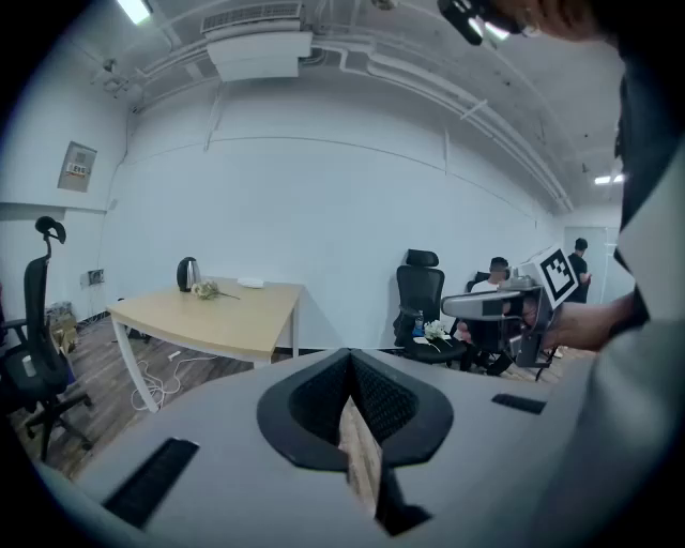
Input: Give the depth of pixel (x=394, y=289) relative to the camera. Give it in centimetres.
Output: In this image, the depth of pixel (x=394, y=289) is roughly 155.9 cm.
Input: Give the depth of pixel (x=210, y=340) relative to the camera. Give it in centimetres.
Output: In this image, the depth of pixel (x=210, y=340) is roughly 43.3 cm.
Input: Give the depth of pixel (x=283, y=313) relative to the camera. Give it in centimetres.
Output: In this image, the depth of pixel (x=283, y=313) is roughly 77.2 cm.
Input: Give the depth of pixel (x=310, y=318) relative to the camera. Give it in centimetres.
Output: In this image, the depth of pixel (x=310, y=318) is roughly 147.6 cm.
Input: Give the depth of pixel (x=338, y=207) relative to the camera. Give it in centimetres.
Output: In this image, the depth of pixel (x=338, y=207) is roughly 136.4 cm.
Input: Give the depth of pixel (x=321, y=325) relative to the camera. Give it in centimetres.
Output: In this image, the depth of pixel (x=321, y=325) is roughly 150.3 cm.
